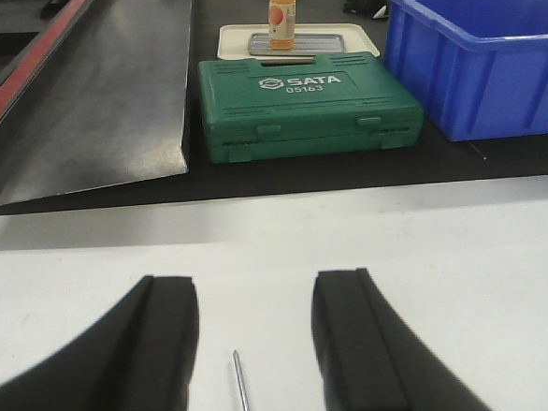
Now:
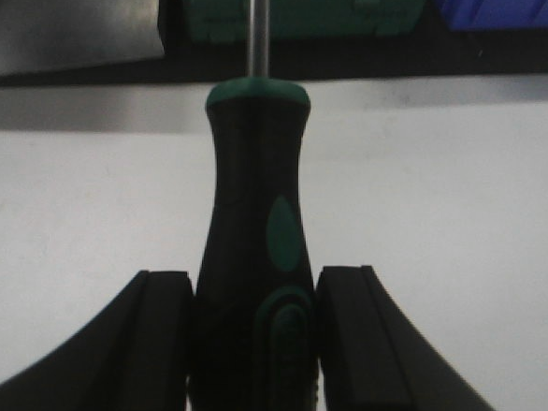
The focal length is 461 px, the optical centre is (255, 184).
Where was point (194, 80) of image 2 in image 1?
[214, 197]
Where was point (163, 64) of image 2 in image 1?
[186, 184]
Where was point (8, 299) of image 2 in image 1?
out of view
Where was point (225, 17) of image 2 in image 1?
[242, 139]
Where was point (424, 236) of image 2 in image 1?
[459, 333]
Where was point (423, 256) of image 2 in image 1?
[462, 354]
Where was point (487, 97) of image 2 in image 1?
[500, 198]
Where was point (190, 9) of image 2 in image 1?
[210, 134]
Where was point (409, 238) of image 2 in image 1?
[444, 335]
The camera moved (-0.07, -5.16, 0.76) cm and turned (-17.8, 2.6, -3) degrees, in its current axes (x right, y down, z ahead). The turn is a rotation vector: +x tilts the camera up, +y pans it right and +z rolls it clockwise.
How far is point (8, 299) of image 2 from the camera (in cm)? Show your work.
Same point in image 1: out of view, so can't triangulate
Estimated depth ~ 45.8 cm
